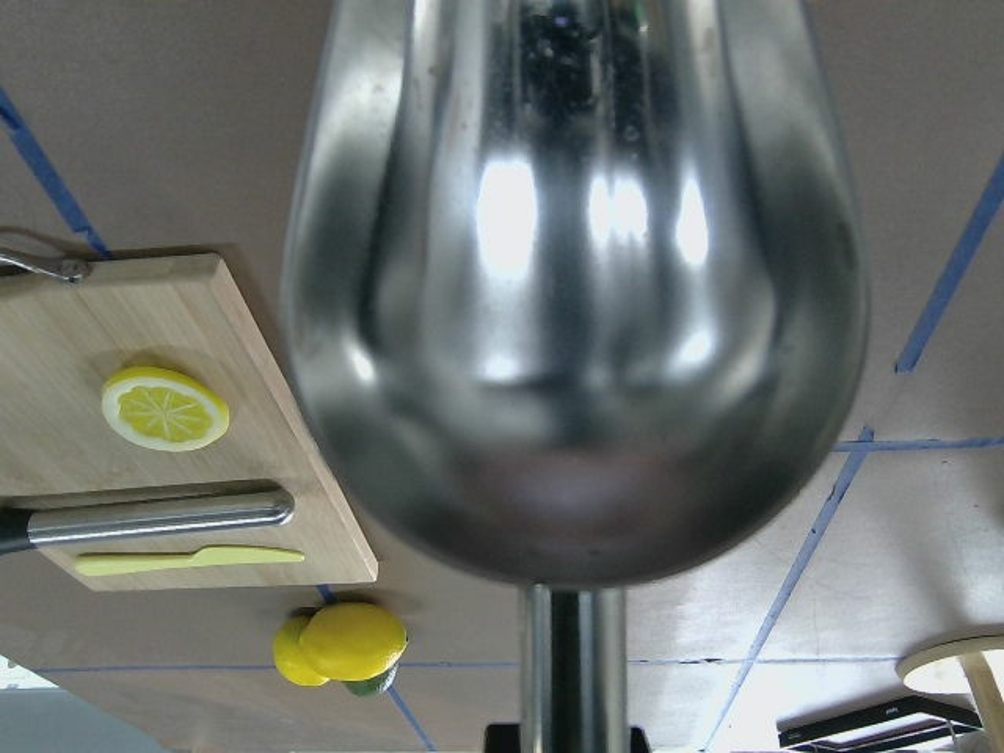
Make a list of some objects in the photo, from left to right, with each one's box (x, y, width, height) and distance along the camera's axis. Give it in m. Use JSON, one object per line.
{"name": "wooden cutting board", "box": [0, 254, 376, 336], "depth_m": 0.357}
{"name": "black plastic part", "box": [0, 508, 33, 47], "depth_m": 0.469}
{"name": "metal utensil handle", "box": [28, 489, 265, 57], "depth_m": 0.453}
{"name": "yellow plastic knife", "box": [74, 546, 230, 31], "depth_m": 0.536}
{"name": "lemon slice", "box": [102, 367, 127, 85], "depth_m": 0.374}
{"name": "yellow lemon", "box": [273, 617, 56, 70], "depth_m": 0.653}
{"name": "yellow lemon", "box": [300, 602, 106, 79], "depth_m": 0.619}
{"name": "green lime", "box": [342, 664, 56, 33], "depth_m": 0.663}
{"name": "metal utensil handle", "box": [521, 585, 108, 168], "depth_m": 0.098}

